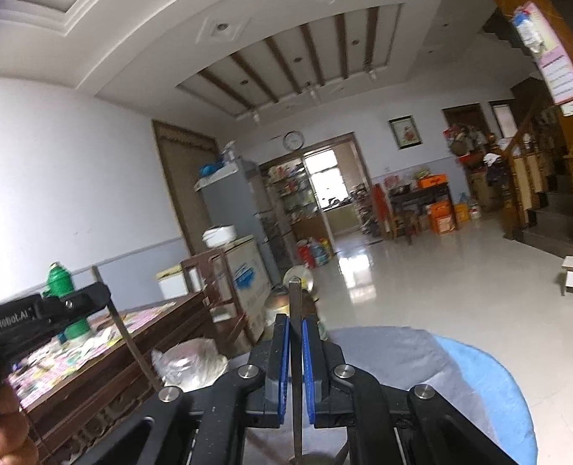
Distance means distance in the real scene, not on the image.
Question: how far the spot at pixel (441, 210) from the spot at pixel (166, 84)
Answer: 4.07m

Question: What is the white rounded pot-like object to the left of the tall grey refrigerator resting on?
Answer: On top of a cabinet

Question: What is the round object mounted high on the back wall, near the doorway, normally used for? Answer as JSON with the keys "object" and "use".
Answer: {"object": "wall clock", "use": "telling the time"}

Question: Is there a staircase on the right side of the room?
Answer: Yes, there is a staircase on the right side of the room.

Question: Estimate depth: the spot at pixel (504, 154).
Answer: 1.92m

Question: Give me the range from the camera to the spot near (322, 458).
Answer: 0.22m

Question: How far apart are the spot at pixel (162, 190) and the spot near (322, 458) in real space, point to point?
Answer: 2.73m

